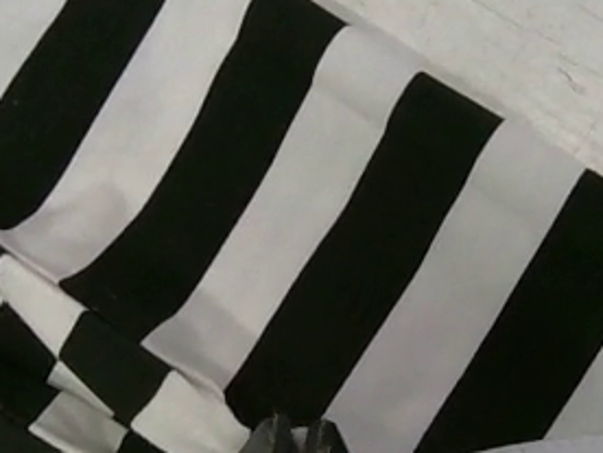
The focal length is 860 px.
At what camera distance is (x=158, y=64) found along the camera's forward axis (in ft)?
0.663

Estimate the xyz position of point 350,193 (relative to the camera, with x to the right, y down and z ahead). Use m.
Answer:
(0.011, -0.007, 0.187)

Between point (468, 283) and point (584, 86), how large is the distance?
46mm

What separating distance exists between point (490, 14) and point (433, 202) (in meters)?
0.041

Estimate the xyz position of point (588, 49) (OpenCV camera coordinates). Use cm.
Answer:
(5.9, -3.6, 17.8)

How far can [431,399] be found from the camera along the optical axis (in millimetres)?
179

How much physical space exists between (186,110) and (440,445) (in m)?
0.093

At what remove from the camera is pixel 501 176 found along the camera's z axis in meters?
0.179

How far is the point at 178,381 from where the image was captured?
0.626 ft

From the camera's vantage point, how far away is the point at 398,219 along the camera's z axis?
0.602ft

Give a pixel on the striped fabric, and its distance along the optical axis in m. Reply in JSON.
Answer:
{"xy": [182, 180], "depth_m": 0.198}

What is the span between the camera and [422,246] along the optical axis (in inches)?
7.16

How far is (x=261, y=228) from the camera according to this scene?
0.630ft

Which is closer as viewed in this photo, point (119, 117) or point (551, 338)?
point (551, 338)

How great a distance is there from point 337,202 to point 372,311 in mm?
25

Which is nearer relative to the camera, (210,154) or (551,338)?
(551,338)

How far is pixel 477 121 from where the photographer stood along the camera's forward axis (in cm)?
18.1
